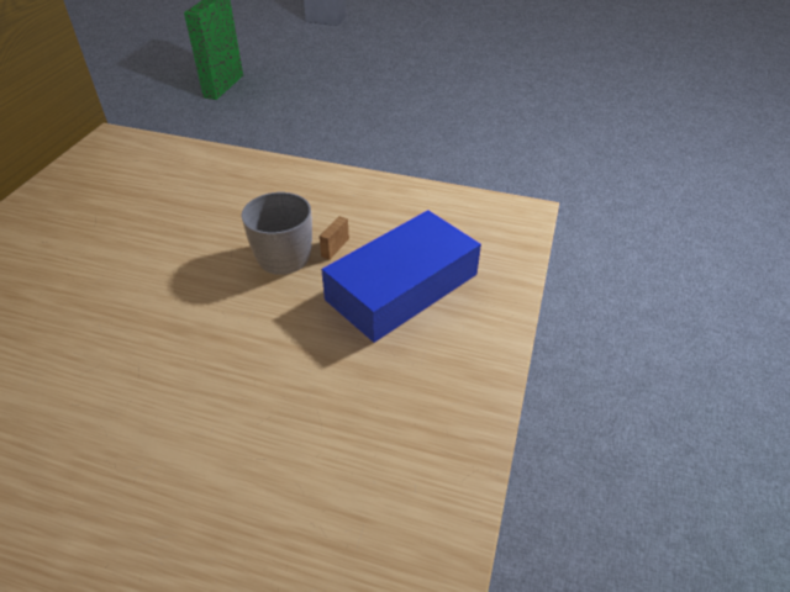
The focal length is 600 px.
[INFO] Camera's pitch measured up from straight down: 45°
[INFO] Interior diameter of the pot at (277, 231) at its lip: 104 millimeters
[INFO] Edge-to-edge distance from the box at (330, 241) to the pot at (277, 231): 11 millimeters
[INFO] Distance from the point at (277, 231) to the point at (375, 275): 242 millimeters
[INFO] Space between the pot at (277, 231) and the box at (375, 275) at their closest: 74 millimeters
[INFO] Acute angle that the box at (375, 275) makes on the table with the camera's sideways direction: 42°
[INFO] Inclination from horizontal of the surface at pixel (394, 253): 0°
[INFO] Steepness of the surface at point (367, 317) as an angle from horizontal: 90°
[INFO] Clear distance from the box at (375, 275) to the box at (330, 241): 70 millimeters
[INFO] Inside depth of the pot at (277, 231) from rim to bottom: 93 millimeters
